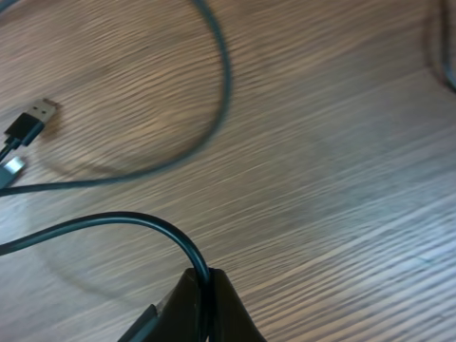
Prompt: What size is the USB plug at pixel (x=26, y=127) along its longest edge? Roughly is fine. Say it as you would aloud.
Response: Three centimetres

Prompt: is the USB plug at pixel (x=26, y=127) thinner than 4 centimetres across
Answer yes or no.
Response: Yes

